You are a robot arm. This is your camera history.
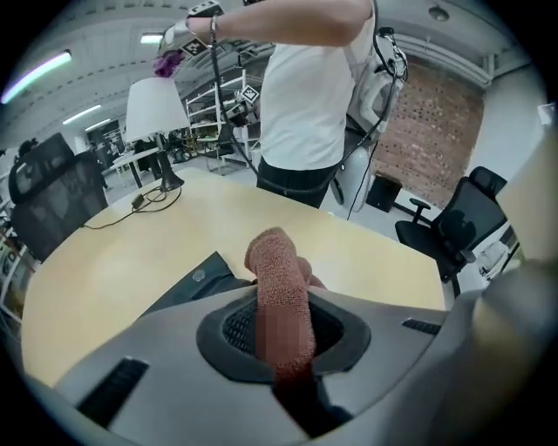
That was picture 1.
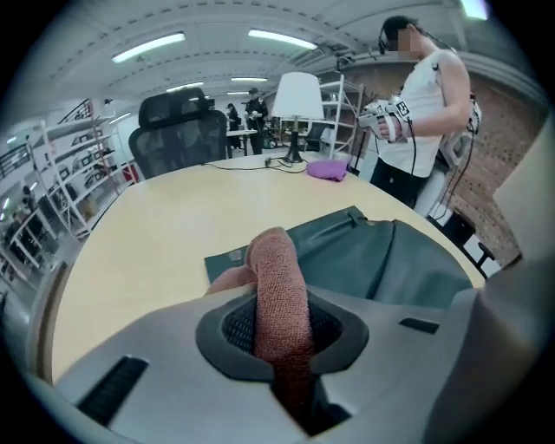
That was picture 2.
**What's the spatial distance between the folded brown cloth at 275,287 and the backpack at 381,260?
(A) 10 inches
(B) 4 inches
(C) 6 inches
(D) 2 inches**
(C) 6 inches

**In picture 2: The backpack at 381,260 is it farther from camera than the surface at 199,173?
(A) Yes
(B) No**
(B) No

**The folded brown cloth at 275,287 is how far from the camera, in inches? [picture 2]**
3 inches

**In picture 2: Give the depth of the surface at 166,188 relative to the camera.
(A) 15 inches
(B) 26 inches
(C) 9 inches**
(A) 15 inches

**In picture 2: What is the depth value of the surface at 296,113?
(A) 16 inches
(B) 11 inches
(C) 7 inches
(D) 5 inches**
(A) 16 inches

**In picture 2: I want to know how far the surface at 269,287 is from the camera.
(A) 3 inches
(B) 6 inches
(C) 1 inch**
(A) 3 inches

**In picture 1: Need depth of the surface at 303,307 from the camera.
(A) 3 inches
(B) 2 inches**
(A) 3 inches

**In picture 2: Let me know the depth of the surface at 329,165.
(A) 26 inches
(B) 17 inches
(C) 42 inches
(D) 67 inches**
(B) 17 inches

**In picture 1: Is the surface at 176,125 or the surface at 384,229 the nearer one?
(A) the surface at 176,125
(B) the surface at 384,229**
(A) the surface at 176,125

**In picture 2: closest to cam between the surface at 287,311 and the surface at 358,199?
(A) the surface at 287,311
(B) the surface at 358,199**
(A) the surface at 287,311

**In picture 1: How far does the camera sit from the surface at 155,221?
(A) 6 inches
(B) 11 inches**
(B) 11 inches

